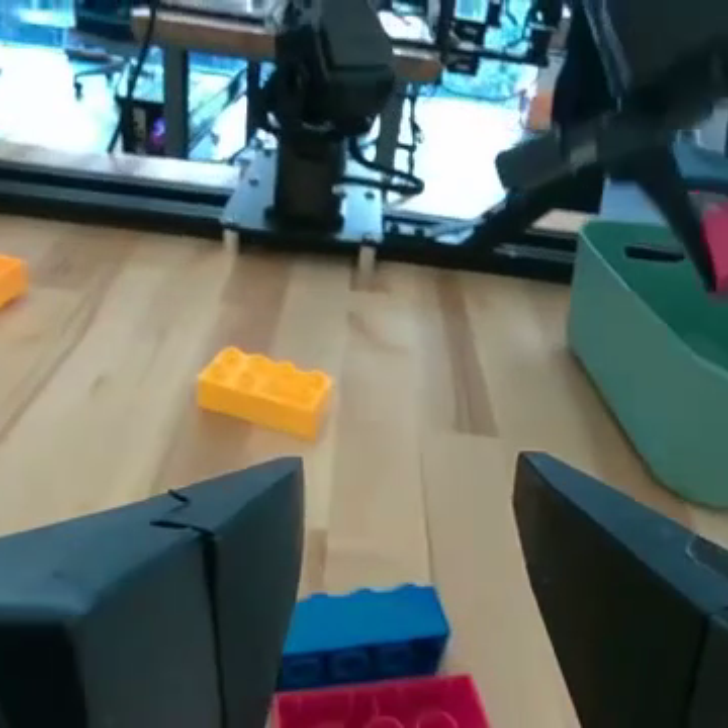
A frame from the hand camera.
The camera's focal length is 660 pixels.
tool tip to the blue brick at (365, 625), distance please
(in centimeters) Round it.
12

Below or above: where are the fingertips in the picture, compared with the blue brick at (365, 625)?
above

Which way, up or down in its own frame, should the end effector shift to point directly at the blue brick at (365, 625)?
down

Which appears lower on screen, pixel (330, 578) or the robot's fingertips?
pixel (330, 578)

